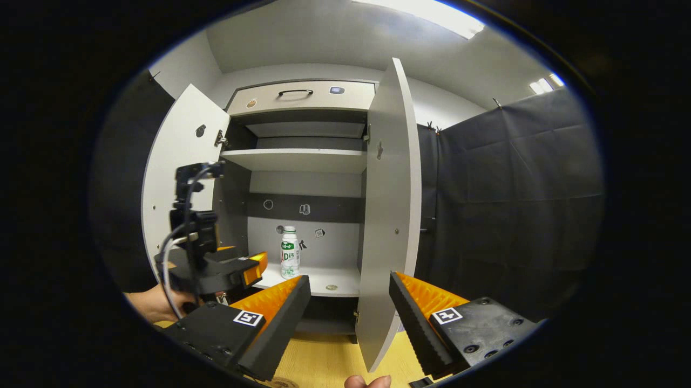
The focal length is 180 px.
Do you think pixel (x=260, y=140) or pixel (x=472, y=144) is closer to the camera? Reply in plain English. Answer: Going with pixel (x=260, y=140).
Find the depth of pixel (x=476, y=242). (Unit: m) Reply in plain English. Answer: Roughly 0.703 meters from the viewpoint.
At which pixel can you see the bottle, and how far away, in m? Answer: (x=290, y=260), 0.480 meters
